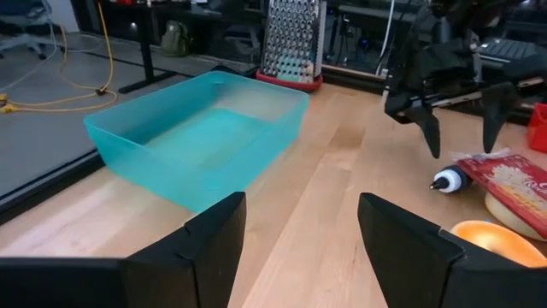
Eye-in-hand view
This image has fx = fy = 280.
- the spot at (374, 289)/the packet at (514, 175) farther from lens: the packet at (514, 175)
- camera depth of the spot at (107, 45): 147.0 in
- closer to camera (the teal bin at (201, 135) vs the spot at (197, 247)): the spot at (197, 247)
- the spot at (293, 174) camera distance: 14.8 in
